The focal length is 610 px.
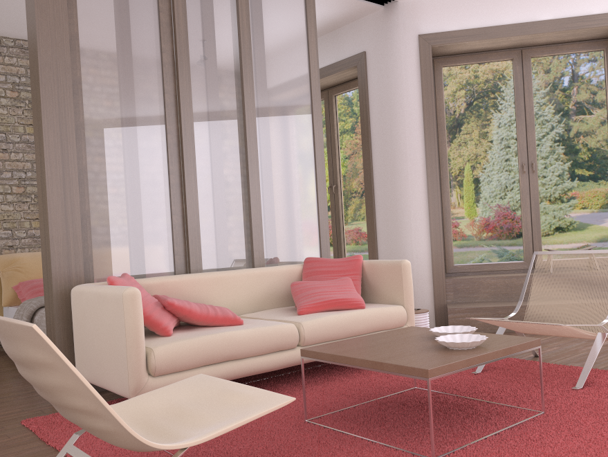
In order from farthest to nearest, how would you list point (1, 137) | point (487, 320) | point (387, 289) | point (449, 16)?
point (1, 137), point (449, 16), point (387, 289), point (487, 320)

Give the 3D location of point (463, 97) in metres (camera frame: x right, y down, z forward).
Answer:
(1.65, -1.35, 6.30)

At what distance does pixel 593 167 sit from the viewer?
19.8 feet

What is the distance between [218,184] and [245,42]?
1.17 metres

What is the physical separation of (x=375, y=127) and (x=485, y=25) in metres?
1.44

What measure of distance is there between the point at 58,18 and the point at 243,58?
1409mm

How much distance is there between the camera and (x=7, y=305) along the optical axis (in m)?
6.07

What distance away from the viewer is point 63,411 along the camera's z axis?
1966 millimetres

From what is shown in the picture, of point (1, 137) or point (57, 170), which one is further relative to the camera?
point (1, 137)

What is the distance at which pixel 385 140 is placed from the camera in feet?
20.6

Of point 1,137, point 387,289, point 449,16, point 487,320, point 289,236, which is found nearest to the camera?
point 487,320

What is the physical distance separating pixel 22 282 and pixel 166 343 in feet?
11.4

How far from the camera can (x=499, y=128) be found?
6231 millimetres

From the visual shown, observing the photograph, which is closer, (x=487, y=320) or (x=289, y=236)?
(x=487, y=320)

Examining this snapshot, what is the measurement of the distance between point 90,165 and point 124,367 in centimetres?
163

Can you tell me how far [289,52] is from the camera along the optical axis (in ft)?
17.2

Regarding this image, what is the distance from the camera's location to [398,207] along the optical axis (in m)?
6.17

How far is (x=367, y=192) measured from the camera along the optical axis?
21.2 ft

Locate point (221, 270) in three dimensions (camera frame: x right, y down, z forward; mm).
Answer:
(-637, 325, 4771)

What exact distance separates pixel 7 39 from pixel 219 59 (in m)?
3.02

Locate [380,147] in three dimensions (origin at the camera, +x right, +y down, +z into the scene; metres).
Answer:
(0.80, -0.84, 6.34)

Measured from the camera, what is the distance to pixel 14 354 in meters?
1.91
